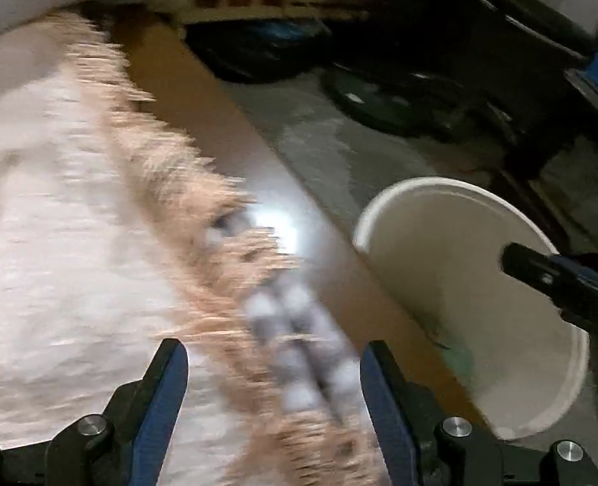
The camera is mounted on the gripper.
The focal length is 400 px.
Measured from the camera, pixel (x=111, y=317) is 14.0 centimeters away.
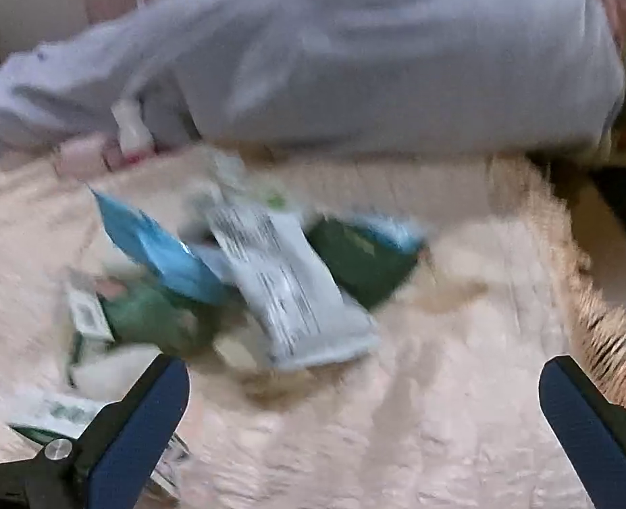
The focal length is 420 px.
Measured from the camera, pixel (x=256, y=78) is 37.3 centimeters away.
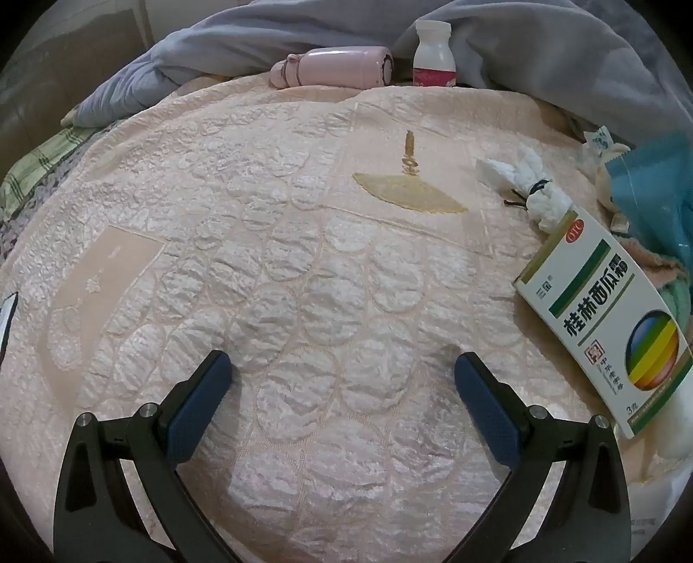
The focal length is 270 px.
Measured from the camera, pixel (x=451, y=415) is 8.5 centimeters away.
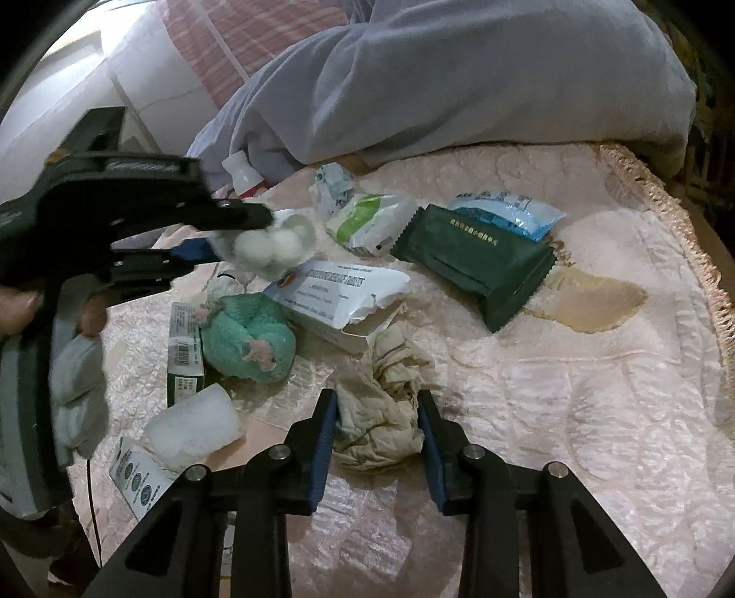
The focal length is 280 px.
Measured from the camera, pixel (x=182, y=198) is 10.4 centimeters away.
